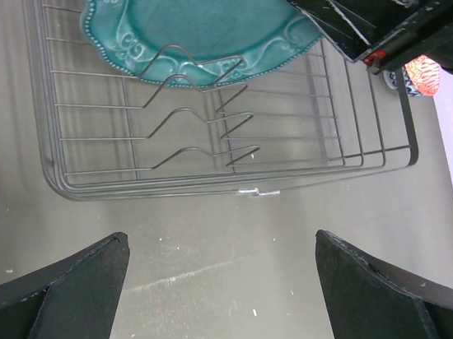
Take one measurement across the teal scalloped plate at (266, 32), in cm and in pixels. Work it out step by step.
True span: about 19.7 cm
Edge pixels: (92, 43), (315, 43)
Span in pixels = 315 - 92 = 223 px
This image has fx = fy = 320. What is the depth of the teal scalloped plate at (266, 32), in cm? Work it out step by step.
Depth = focal length * true span / span in pixels = 320 * 19.7 / 223 = 28.3 cm
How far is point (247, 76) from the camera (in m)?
0.35
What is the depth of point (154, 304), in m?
0.31
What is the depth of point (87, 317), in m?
0.11
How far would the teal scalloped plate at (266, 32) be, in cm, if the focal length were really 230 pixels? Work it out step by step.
Depth = focal length * true span / span in pixels = 230 * 19.7 / 223 = 20.3 cm
